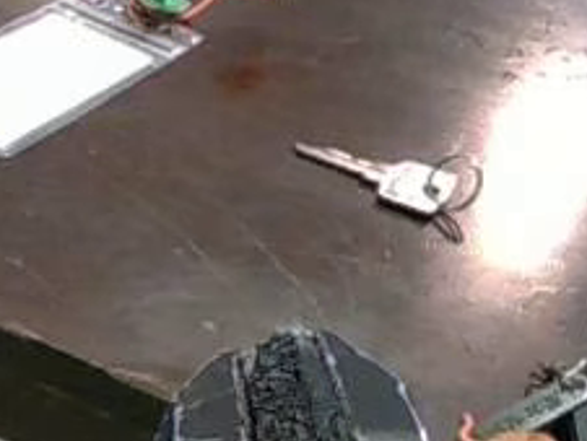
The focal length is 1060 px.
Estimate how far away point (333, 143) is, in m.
0.353
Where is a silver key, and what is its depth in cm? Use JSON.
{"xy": [414, 188], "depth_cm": 33.3}
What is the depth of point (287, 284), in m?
0.297
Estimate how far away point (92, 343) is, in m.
0.274
